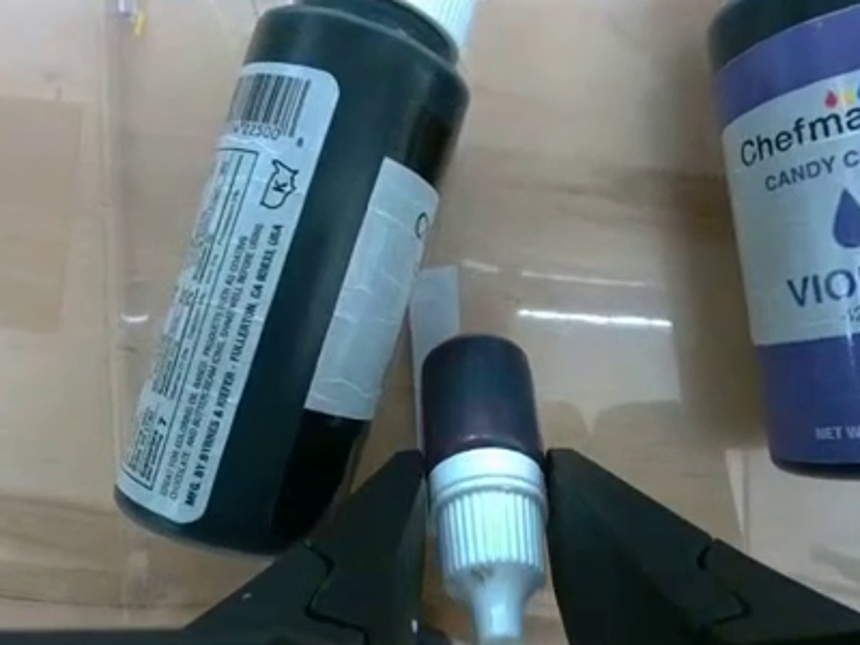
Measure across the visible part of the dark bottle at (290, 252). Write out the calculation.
True size ~ 3.0 cm
Edges: (196, 223), (411, 291)
Size in the image = sqrt((411 - 196)**2 + (291 - 223)**2) = 225 px
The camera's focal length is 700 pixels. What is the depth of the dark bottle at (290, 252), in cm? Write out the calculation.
Distance from the camera = focal length * true size / size in the image = 700 * 3.0 / 225 = 9.3 cm
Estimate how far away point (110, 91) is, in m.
0.13
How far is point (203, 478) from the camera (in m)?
0.09
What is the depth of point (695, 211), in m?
0.13
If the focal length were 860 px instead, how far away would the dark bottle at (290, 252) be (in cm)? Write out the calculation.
Distance from the camera = focal length * true size / size in the image = 860 * 3.0 / 225 = 11.5 cm
